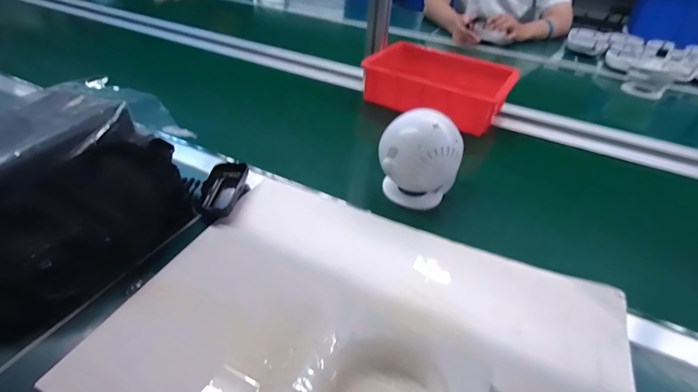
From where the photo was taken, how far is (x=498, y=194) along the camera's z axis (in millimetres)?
800

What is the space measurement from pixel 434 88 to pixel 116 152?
1.769ft

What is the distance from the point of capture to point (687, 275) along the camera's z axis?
2.037 feet

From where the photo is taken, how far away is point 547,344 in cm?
38.2

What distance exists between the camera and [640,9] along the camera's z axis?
1.86 meters

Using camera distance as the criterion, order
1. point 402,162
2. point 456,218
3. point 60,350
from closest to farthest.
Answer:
1. point 60,350
2. point 402,162
3. point 456,218

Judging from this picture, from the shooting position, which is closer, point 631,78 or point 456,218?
point 456,218

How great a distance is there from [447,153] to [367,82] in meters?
0.34

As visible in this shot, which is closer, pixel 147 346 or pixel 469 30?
pixel 147 346

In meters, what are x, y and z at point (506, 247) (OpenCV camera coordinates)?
(0.348, 0.115, 0.806)

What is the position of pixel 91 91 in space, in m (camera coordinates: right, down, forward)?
(-0.376, -0.154, 0.533)

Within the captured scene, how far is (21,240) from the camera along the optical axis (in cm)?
37.2

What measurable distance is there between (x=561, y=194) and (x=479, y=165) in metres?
0.17

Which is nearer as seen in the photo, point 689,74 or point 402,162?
point 402,162

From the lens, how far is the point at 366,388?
331mm

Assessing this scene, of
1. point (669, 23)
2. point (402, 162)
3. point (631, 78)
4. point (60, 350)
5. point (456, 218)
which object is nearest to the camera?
point (60, 350)

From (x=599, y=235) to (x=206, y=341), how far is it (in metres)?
0.73

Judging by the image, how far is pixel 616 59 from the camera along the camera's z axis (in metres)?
1.07

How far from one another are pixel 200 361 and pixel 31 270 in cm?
19.8

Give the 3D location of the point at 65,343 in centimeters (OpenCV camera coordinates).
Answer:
(-28.0, 14.6, 36.0)

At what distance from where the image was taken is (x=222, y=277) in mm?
438

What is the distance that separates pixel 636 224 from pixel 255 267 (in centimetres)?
69.1

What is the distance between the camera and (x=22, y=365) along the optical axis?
13.02 inches
